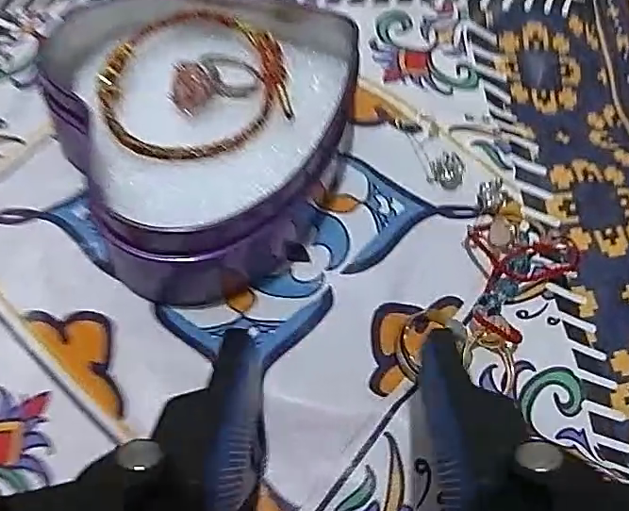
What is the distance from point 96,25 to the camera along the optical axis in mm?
164

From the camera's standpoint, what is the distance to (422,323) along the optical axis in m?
0.159

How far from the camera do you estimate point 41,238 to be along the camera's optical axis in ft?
0.520

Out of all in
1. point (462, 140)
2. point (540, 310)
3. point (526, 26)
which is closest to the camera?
point (540, 310)

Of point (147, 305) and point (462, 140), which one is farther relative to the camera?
point (462, 140)

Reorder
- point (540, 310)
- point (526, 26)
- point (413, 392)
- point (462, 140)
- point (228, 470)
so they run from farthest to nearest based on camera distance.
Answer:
point (526, 26) > point (462, 140) > point (540, 310) > point (413, 392) > point (228, 470)

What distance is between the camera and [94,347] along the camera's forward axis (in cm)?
14.3

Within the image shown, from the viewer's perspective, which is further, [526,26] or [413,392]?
[526,26]

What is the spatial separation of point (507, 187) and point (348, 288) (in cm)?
7.1

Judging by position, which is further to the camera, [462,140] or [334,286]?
[462,140]

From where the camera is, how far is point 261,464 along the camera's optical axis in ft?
0.423

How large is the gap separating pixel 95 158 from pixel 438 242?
0.102 meters

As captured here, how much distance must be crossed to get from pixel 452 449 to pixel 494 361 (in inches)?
2.87

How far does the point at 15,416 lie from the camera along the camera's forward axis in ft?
0.443

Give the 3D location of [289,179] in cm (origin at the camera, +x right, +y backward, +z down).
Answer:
(-0.6, -13.8, -1.8)

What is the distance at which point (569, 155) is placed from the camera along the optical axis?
201 mm

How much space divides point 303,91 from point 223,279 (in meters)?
0.061

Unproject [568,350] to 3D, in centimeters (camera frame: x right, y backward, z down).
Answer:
(7.5, -15.9, 2.9)

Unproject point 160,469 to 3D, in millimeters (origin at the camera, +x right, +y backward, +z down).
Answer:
(-22, -79, 32)

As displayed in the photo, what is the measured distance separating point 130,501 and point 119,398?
68 millimetres

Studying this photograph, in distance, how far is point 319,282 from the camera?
160 mm

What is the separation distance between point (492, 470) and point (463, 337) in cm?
8.2

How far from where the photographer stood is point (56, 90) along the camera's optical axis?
15.0 centimetres
